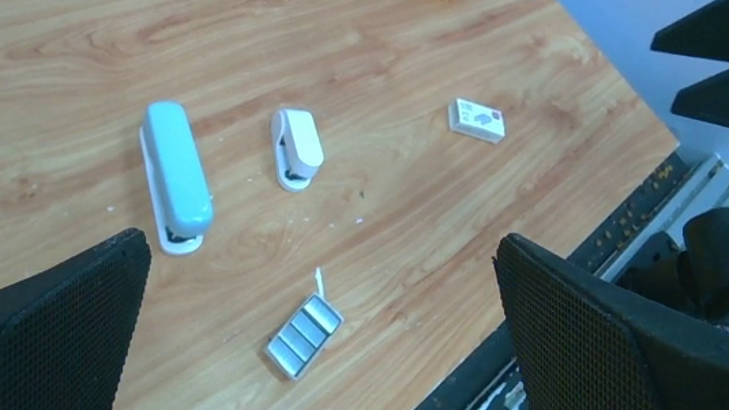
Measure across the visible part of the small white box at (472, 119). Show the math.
True size ≈ 6.0 cm
Edges: (449, 112), (505, 129)
Size in the image = √((505 - 449)² + (129 - 112)²) = 59 px
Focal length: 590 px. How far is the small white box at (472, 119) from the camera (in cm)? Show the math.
Depth = focal length × true size / size in the image = 590 × 6.0 / 59 = 60.0 cm
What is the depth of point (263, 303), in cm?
42.0
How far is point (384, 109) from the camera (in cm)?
55.9
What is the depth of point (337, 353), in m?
0.424
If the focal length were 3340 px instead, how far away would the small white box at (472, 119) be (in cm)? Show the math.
Depth = focal length × true size / size in the image = 3340 × 6.0 / 59 = 339.7 cm
